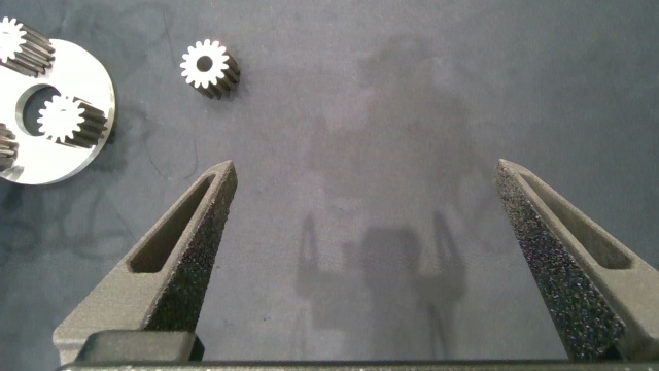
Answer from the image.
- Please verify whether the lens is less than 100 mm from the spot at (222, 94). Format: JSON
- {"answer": false}
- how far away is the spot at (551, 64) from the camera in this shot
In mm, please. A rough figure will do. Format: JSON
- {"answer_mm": 271}
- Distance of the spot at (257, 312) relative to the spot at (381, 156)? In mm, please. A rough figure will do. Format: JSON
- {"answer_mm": 164}
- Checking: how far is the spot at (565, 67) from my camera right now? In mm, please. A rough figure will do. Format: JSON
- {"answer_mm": 270}
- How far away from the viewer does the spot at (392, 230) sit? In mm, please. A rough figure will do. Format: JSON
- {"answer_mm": 269}
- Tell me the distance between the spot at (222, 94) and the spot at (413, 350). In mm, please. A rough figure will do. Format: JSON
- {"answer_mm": 267}
